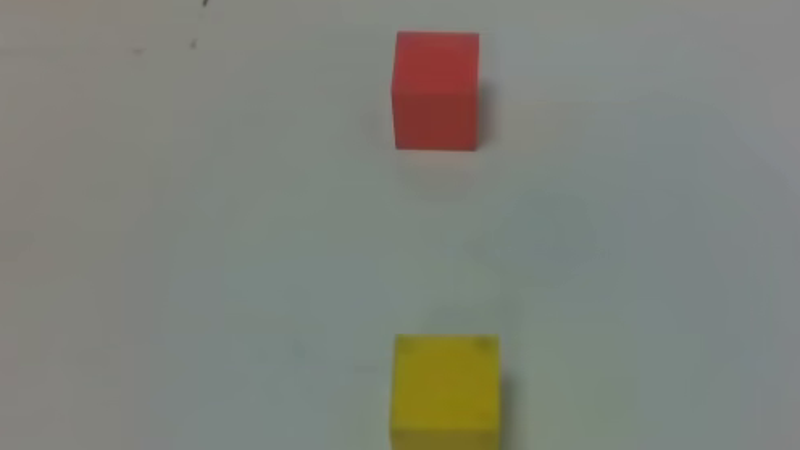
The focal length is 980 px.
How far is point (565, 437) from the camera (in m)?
0.387
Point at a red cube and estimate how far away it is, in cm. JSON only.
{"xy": [434, 91], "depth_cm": 44.7}
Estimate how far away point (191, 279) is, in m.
0.436
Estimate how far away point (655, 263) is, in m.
0.438
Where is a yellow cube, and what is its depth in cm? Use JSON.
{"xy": [445, 402], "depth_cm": 35.3}
